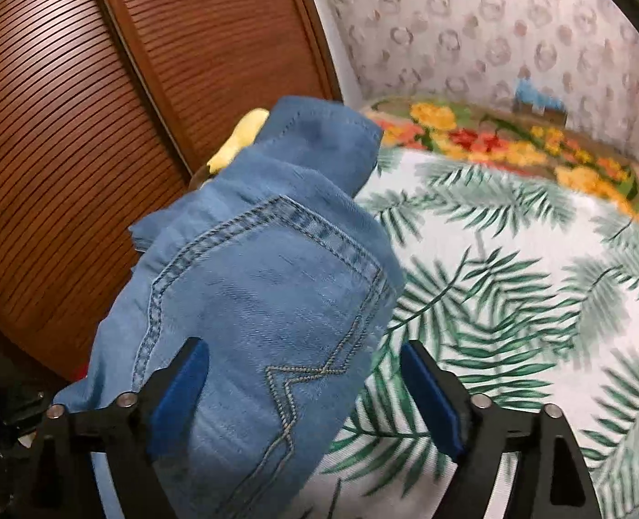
1. Farther one, the point at (429, 479) or the point at (207, 133)?
Of the point at (429, 479) and the point at (207, 133), the one farther from the camera is the point at (207, 133).
2. Verify: the point at (292, 59) has smaller depth from the camera than the point at (441, 184).
no
3. Depth estimate for the point at (520, 185), please. [m] Roughly is fine.
Along the camera's viewing axis, the point at (520, 185) is 0.27 m out.
4. Estimate the camera's range to the point at (492, 293). [m] Roughly is fine.
The depth of the point at (492, 293) is 0.19 m.
5. Can you estimate how far the point at (520, 185) is from the point at (441, 184)? [m] Roughly is fine.
The distance separating the point at (441, 184) and the point at (520, 185) is roughly 0.10 m.
